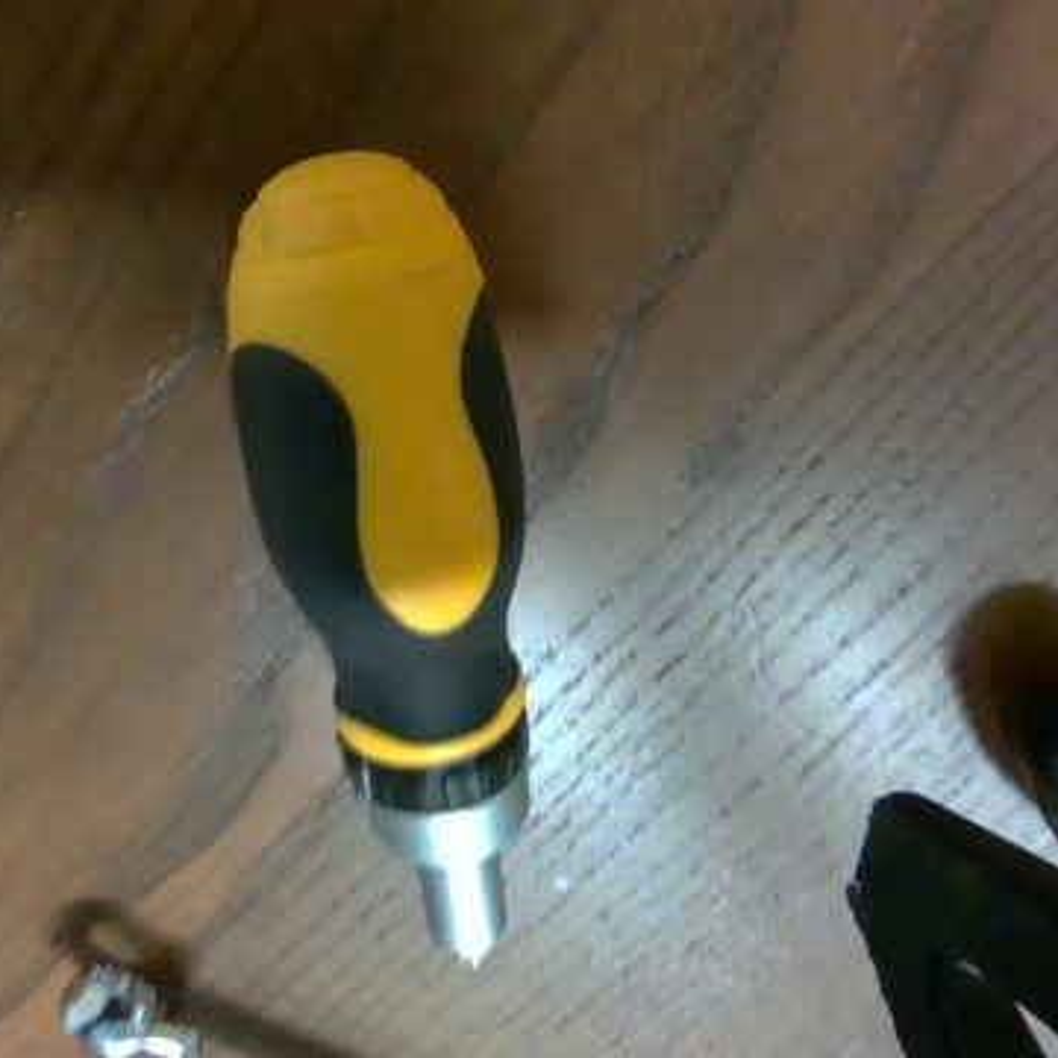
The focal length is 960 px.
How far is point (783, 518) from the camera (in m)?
0.127
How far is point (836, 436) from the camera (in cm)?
12.3
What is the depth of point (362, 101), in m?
0.107
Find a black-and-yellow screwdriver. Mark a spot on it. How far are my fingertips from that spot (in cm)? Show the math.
Where the fingertips would meet: at (392, 875), depth ≈ 9.5 cm
Black-and-yellow screwdriver: at (374, 401), depth ≈ 8.9 cm
Ahead = object depth - fingertip depth = 8.9 - 9.5 = -0.6 cm
Right of the fingertips ≈ -0.2 cm
Down from the fingertips ≈ -4.6 cm
Straight-line distance = √(ahead² + right² + down²) = √((-0.6)² + (-0.2)² + (-4.6)²) = 4.6 cm
